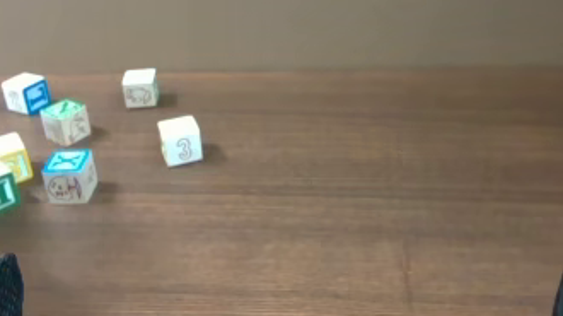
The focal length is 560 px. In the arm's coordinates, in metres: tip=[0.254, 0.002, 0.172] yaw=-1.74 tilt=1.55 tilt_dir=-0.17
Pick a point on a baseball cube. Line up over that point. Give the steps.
Baseball cube: pixel (181, 137)
Spot straight below the gripper: below the picture
Error right in the picture ≈ -0.092 m
Error up in the picture ≈ 0.321 m
Picture right, in the arm's axes = (cos(yaw), sin(yaw)) = (cos(-1.74), sin(-1.74)) = (-0.168, -0.986)
Picture up, in the arm's axes = (-sin(yaw), cos(yaw)) = (0.986, -0.168)
Move = error right * picture right + error up * picture up = -0.092 * (-0.168, -0.986) + 0.321 * (0.986, -0.168) = (0.332, 0.037) m
New position = tip + move = (0.254, 0.002) + (0.332, 0.037) = (0.586, 0.039) m
Length of the move = sqrt(0.332^2 + 0.037^2) = 0.334 m
Lined up already (within 0.02 m)? 0.334 >= 0.02, so no
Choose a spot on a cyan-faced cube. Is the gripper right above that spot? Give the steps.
Cyan-faced cube: pixel (72, 166)
Spot straight below the gripper: below the picture
Error right in the picture ≈ -0.166 m
Error up in the picture ≈ 0.274 m
Picture right, in the arm's axes = (cos(yaw), sin(yaw)) = (cos(-1.74), sin(-1.74)) = (-0.168, -0.986)
Picture up, in the arm's axes = (-sin(yaw), cos(yaw)) = (0.986, -0.168)
Move = error right * picture right + error up * picture up = -0.166 * (-0.168, -0.986) + 0.274 * (0.986, -0.168) = (0.298, 0.118) m
New position = tip + move = (0.254, 0.002) + (0.298, 0.118) = (0.552, 0.120) m
Length of the move = sqrt(0.298^2 + 0.118^2) = 0.321 m
Lined up (within 0.02 m)? 0.321 >= 0.02, so no
